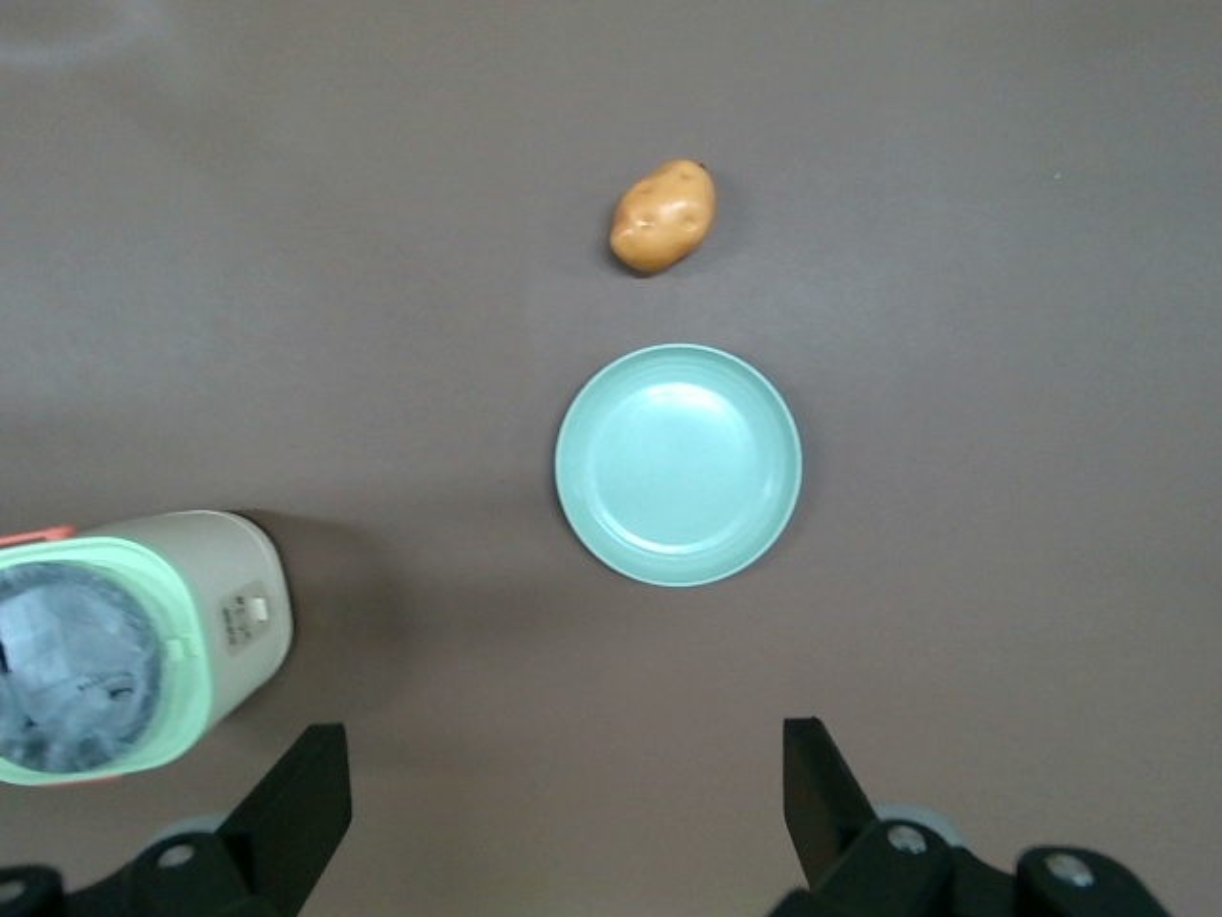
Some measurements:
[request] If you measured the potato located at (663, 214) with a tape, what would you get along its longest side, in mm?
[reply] Around 92 millimeters, longest side.
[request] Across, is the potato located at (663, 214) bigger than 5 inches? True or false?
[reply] False.
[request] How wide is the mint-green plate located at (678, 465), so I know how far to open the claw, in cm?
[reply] It's about 20.1 centimeters across.
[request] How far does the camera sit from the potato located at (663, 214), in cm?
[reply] Depth: 54.9 centimeters.
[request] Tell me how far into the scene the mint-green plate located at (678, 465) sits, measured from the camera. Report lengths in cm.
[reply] Roughly 61.1 centimeters.
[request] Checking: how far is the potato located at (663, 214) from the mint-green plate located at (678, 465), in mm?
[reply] 198 millimeters
